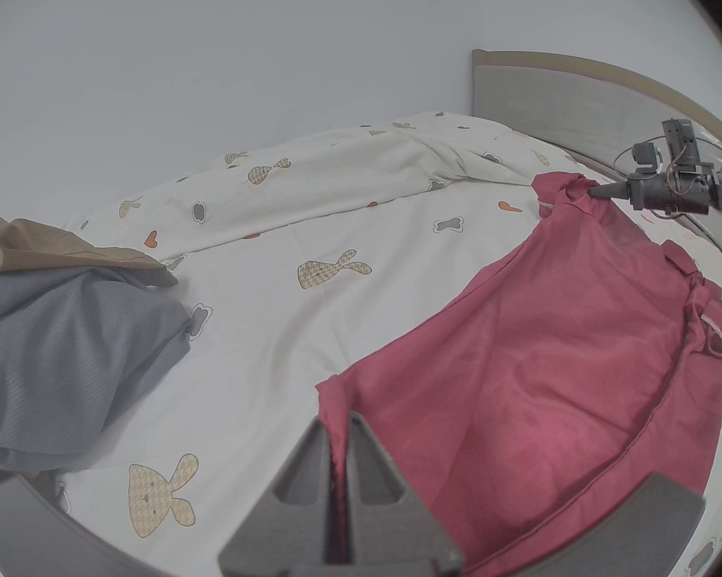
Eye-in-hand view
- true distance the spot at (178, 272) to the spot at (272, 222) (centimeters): 17.5
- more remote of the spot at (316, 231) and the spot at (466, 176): spot at (466, 176)
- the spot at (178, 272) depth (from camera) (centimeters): 29.4
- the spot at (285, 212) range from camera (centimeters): 36.4
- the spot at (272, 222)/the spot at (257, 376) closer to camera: spot at (257, 376)
